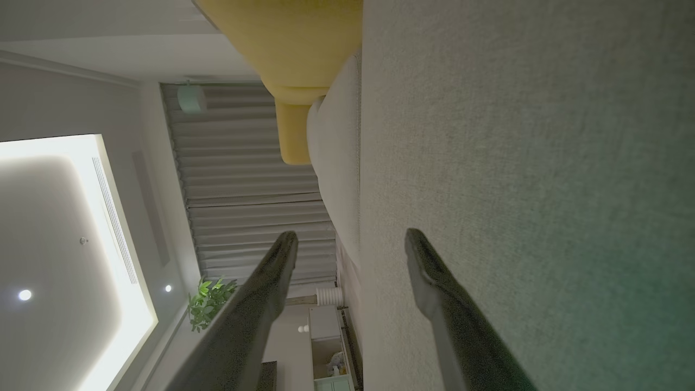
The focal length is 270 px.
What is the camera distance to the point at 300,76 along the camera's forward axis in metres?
1.135

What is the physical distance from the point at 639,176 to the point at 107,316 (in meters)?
3.588

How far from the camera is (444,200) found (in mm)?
162

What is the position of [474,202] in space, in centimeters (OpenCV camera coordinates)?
(6.5, -0.8, 13.7)

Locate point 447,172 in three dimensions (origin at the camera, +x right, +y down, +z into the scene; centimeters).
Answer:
(5.8, -2.6, 15.6)

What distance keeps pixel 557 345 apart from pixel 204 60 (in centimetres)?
269.2

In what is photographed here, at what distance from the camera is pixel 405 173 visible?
0.212m

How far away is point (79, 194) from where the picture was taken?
229.0cm

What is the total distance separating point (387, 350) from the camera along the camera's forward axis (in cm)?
28.5

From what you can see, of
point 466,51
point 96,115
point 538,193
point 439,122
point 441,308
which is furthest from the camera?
point 96,115

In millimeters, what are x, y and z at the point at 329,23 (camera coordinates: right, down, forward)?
(-37, -380, 517)

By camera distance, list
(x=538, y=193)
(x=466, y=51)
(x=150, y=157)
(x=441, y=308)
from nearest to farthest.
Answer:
(x=441, y=308) → (x=538, y=193) → (x=466, y=51) → (x=150, y=157)

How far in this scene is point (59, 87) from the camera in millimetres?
2074

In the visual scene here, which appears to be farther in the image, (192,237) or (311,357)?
(192,237)

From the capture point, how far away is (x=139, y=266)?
2.816m

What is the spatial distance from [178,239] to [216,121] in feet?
5.543

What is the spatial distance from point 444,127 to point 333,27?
509 mm

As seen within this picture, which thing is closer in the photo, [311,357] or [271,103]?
[311,357]

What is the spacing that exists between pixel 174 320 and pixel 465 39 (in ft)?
14.331

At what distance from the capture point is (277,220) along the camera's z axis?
388.4 centimetres

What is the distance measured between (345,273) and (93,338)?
251.5 cm

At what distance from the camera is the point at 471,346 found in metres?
0.061

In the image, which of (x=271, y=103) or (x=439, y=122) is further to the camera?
(x=271, y=103)
